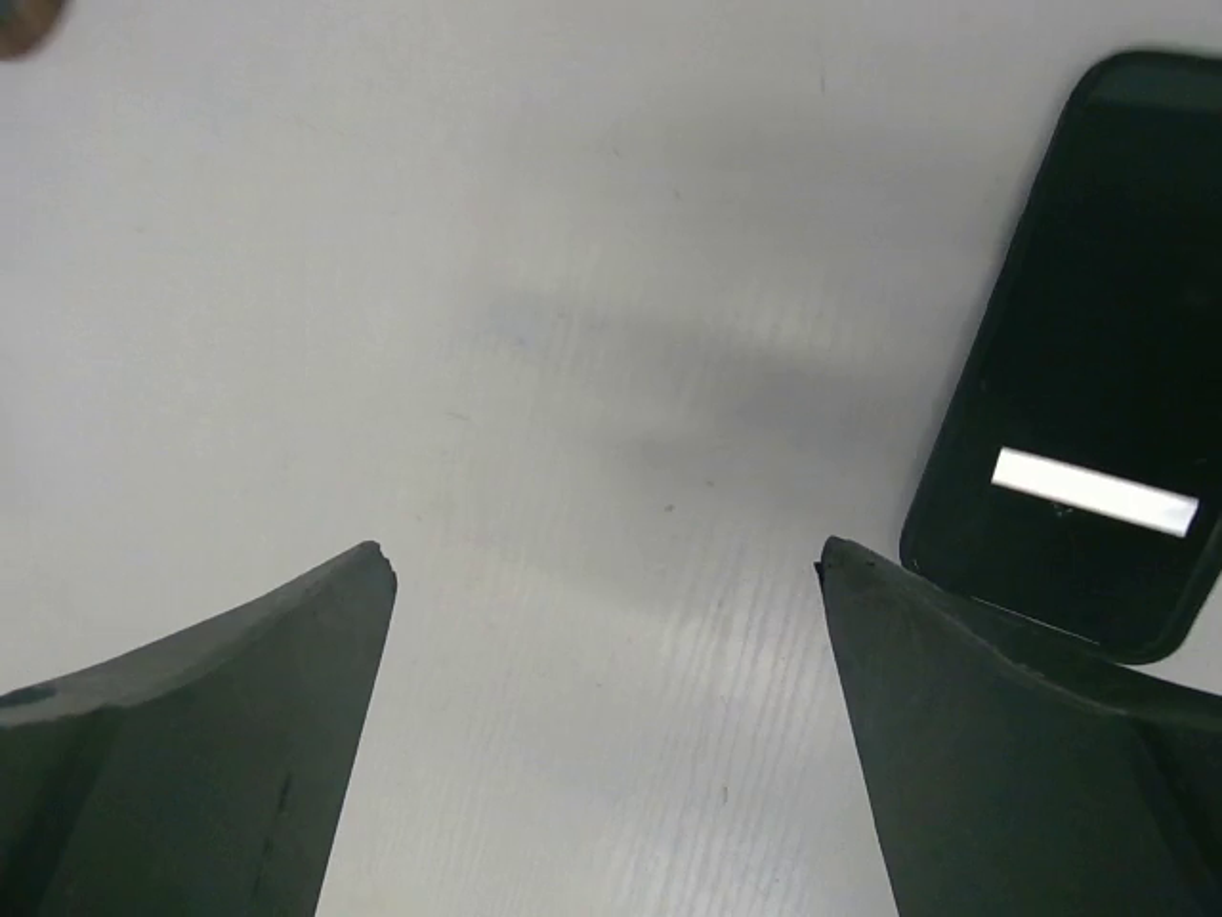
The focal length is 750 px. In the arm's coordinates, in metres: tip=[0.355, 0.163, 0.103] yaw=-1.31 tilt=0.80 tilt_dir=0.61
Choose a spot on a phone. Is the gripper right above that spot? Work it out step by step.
Phone: at (1066, 505)
Where the gripper would land: (713, 482)
Offset right in the picture: about 0.100 m
Offset up in the picture: about 0.000 m
Picture right, in the arm's axes = (cos(yaw), sin(yaw)) = (cos(-1.31), sin(-1.31)) = (0.258, -0.966)
Picture up, in the arm's axes = (-sin(yaw), cos(yaw)) = (0.966, 0.258)
Move = offset right * picture right + offset up * picture up = 0.100 * (0.258, -0.966) + 0.000 * (0.966, 0.258) = (0.026, -0.097) m
Target = tip + move = (0.355, 0.163) + (0.026, -0.097) = (0.381, 0.066) m
Length of the move = sqrt(0.026^2 + (-0.097)^2) = 0.100 m
Lined up (within 0.02 m)? 0.100 >= 0.02, so no
